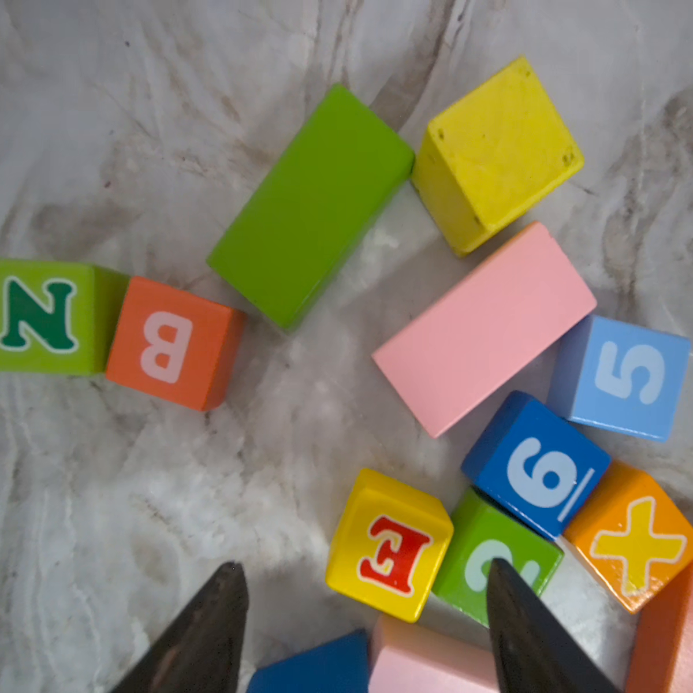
Q1. How long do you think the block @ (521, 299) is? [centimeters] Just the number.
A1. 6

Q2. I'm about to grab the block @ (521, 299). How wide is it? [centimeters] Just the number.
A2. 3

Q3. Guess how far the block @ (521, 299) is from the lens. [centimeters] Just the number.
A3. 11

